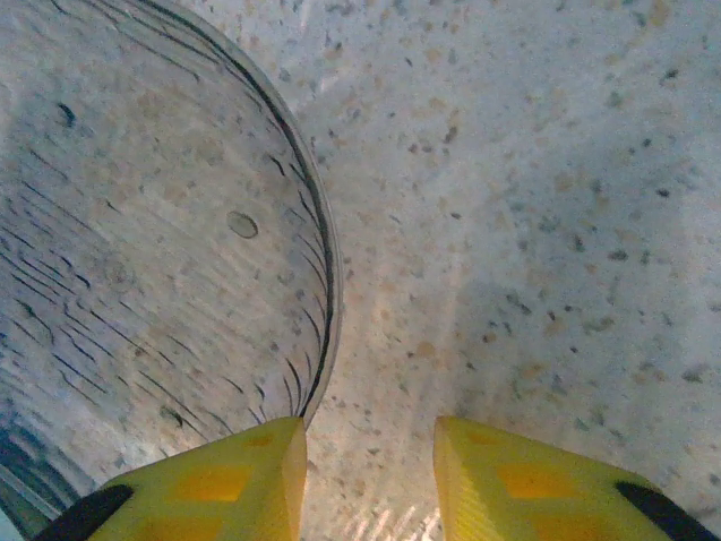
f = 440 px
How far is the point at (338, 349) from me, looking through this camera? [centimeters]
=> 10.6 cm
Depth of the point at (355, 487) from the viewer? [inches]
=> 4.3 in
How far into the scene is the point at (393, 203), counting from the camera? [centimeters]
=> 9.5 cm
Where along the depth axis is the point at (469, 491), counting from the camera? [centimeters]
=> 6.5 cm
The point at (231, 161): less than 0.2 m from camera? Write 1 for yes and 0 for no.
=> 1
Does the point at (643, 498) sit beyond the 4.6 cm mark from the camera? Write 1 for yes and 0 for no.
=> 1
